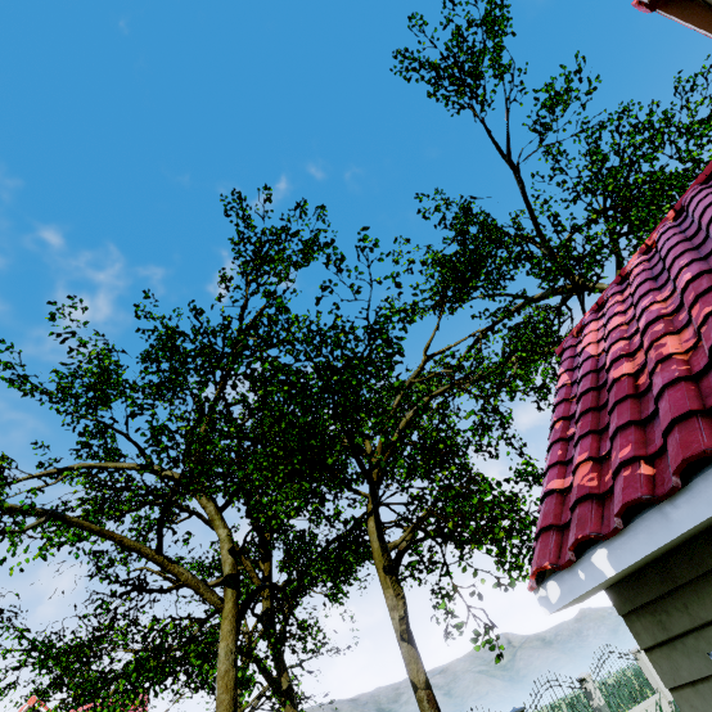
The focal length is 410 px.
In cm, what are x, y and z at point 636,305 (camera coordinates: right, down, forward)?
(347, -64, 488)

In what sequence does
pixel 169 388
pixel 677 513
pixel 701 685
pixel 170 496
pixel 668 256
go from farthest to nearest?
pixel 169 388 → pixel 170 496 → pixel 668 256 → pixel 701 685 → pixel 677 513

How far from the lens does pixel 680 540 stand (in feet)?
9.45

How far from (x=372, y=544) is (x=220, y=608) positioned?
464cm

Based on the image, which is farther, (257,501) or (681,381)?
(257,501)

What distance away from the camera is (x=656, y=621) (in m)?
3.22

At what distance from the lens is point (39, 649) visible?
17501mm

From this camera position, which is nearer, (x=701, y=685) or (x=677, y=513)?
(x=677, y=513)

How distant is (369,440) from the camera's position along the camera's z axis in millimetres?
17457

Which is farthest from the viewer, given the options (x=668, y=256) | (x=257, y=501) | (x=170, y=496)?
(x=257, y=501)

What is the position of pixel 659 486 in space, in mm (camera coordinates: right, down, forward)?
(2104, 893, 2782)

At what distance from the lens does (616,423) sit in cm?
363

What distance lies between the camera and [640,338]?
14.1 feet

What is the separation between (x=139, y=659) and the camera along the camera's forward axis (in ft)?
43.5

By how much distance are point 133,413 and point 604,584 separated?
10.3m

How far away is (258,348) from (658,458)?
14.7m

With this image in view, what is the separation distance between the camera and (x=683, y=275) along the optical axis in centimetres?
405

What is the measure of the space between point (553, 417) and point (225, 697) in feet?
35.1

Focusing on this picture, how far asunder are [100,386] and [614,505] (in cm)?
1457

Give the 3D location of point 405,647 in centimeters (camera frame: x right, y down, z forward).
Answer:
(140, 803, 1171)

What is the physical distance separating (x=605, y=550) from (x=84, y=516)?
15.2m

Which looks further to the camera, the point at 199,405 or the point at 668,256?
the point at 199,405

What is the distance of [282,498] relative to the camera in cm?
1358
